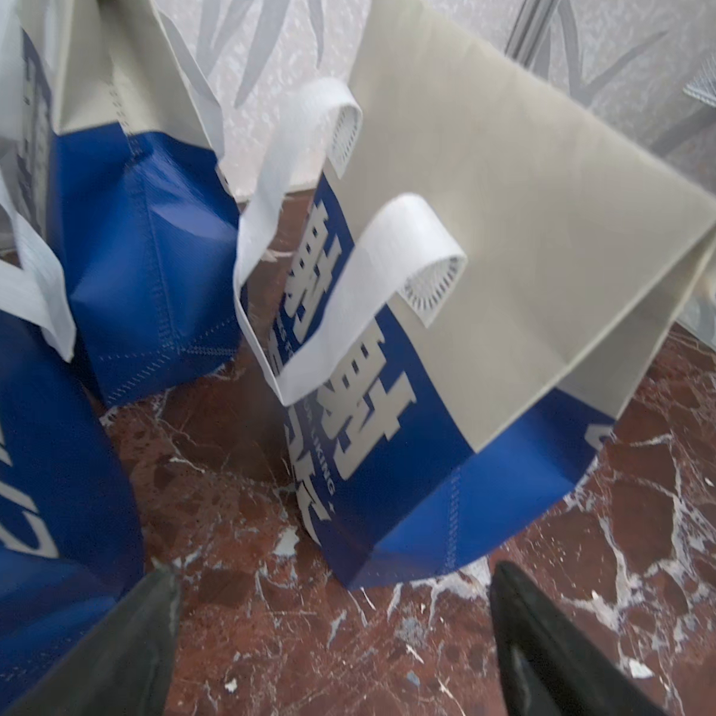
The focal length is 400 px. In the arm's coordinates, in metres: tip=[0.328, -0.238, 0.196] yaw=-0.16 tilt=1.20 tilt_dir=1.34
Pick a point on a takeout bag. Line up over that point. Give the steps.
Takeout bag: pixel (508, 247)
Spot straight below the gripper: (280, 675)
Error right in the picture ≈ 0.040 m
Error up in the picture ≈ 0.068 m
Picture right, in the arm's axes = (cos(yaw), sin(yaw)) = (cos(-0.16), sin(-0.16)) = (0.987, -0.159)
Picture up, in the arm's axes = (-sin(yaw), cos(yaw)) = (0.159, 0.987)
Move = error right × picture right + error up × picture up = 0.040 × (0.987, -0.159) + 0.068 × (0.159, 0.987) = (0.050, 0.061) m
Target = tip + move = (0.328, -0.238) + (0.050, 0.061) = (0.378, -0.177) m
Length of the move = √(0.050² + 0.061²) = 0.079 m
Lined up already (within 0.02 m)? 0.079 ≥ 0.02, so no
